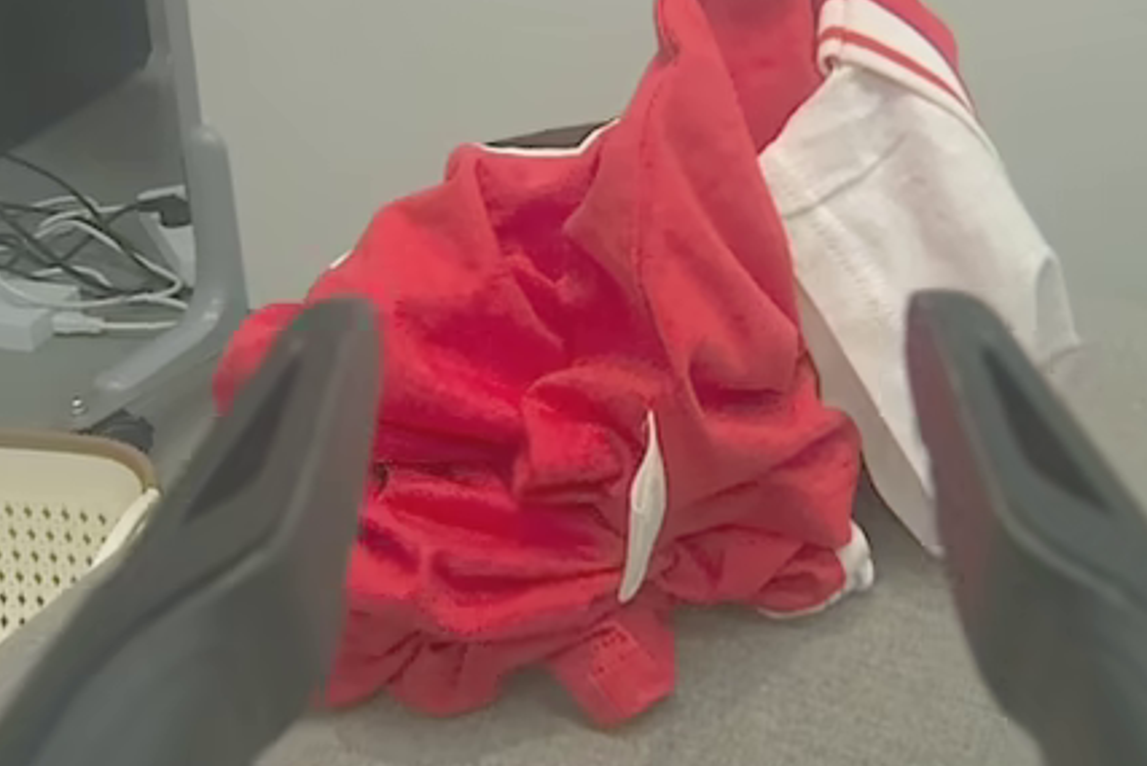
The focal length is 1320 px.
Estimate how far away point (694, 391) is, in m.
0.280
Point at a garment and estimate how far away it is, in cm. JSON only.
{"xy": [621, 452], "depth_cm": 29.6}
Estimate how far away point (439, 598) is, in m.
0.284
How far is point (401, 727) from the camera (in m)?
0.301
